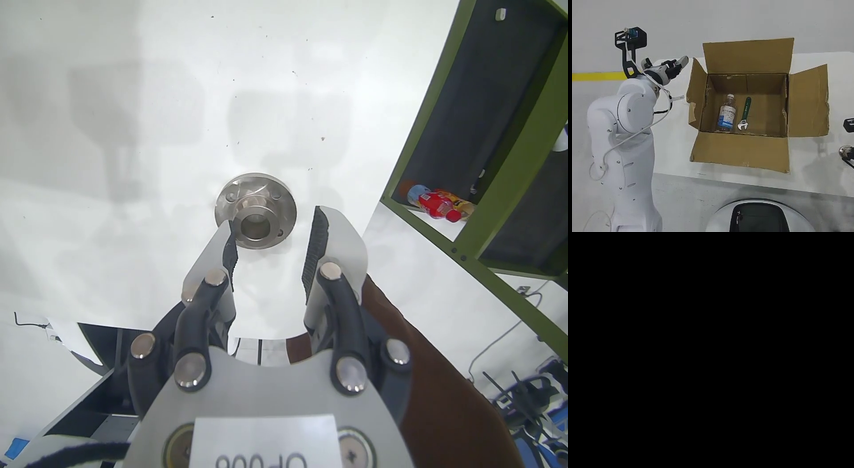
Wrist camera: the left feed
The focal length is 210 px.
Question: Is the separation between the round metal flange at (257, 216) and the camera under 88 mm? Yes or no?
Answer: no

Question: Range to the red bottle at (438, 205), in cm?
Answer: Somewhere near 54.5 cm.

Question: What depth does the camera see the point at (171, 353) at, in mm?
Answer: About 70 mm from the camera.

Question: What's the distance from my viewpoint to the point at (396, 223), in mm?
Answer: The point at (396, 223) sits about 904 mm away.

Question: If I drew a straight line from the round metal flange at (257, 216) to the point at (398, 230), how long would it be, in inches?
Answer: About 37.7 in, straight-line.

